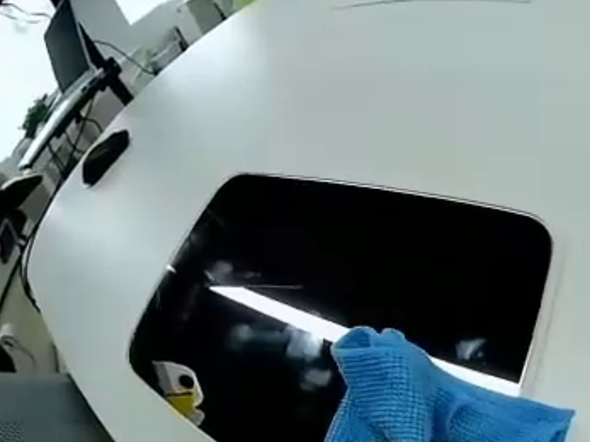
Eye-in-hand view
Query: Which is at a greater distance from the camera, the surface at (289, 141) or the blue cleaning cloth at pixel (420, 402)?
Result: The surface at (289, 141)
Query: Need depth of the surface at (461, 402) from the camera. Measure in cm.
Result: Roughly 9.2 centimetres
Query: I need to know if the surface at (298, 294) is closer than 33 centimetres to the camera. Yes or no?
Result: Yes
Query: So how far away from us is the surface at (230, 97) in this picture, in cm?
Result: Roughly 40.7 centimetres
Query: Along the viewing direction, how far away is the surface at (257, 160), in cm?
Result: Roughly 28.2 centimetres
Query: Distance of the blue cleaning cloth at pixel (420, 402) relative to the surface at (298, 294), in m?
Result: Roughly 0.096 metres
